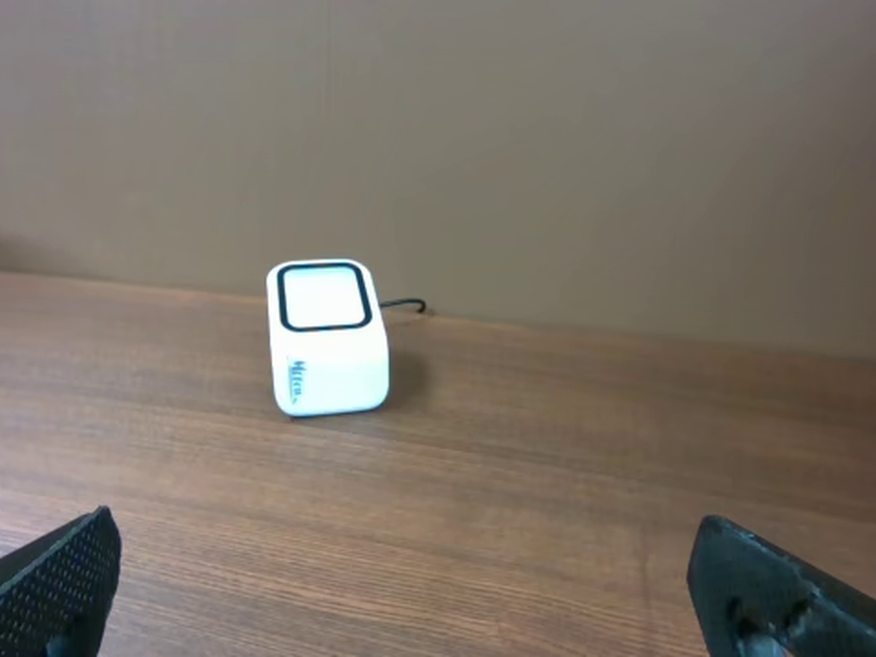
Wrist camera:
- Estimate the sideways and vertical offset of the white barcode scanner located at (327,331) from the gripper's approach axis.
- left by 6.3 cm, then down by 12.5 cm
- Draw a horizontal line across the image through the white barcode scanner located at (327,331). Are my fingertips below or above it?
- below
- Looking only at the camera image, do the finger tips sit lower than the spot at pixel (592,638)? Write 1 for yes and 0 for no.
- 0
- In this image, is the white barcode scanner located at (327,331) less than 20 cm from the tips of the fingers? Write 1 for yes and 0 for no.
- 0
